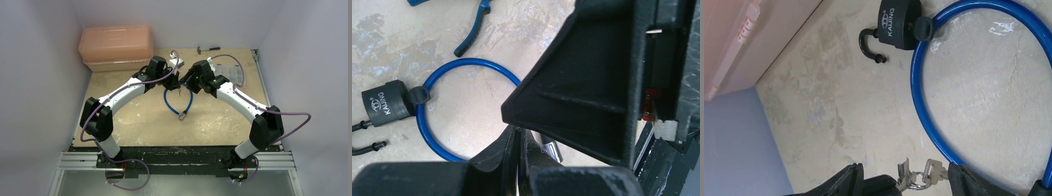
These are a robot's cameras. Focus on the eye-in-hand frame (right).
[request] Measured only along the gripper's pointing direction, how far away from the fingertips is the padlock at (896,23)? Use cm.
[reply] approx. 22 cm
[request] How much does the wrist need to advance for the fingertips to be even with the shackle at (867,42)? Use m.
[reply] approx. 0.27 m
